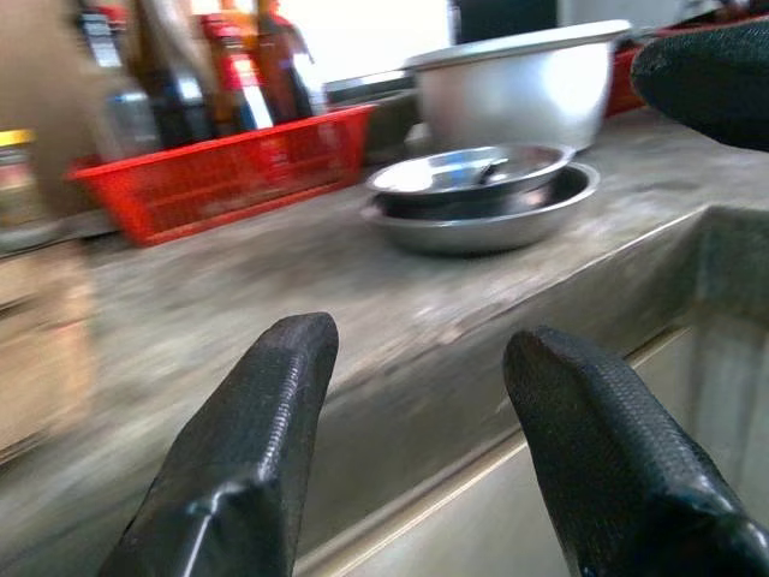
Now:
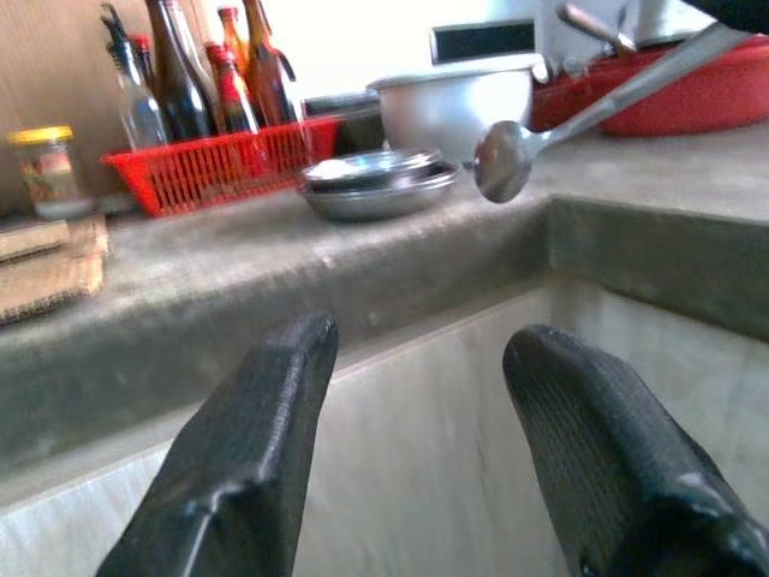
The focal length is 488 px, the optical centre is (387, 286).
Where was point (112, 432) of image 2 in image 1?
out of view
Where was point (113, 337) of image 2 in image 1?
[124, 519]
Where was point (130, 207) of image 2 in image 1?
[109, 229]
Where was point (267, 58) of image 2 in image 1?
[275, 32]
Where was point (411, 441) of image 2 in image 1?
[533, 552]
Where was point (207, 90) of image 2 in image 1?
[202, 76]
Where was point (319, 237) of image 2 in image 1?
[408, 286]
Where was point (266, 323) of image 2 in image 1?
[364, 446]
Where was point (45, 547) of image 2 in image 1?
out of view
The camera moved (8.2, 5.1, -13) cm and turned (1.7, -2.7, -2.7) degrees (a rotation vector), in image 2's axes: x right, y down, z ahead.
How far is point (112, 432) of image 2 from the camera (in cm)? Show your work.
Same point in image 1: out of view, so can't triangulate
Depth ≈ 31.5 cm
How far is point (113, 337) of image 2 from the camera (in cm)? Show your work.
Same point in image 1: (124, 519)
Lens distortion: small
Without the rotation = (124, 519) rotated by (-1.7, 2.7, 2.7) degrees = (139, 519)
Disparity in y = 519 − 337 = 182 px
Pixels from centre = 519 − 286 = 233 px
Depth = (focal length × move down − pixels from centre × move ahead) ÷ disparity = (488 × 5.1 − 233 × (-13)) ÷ 182 = (2488.8 − (-3029)) ÷ 182 = 5517.8 ÷ 182 = 30.3 cm
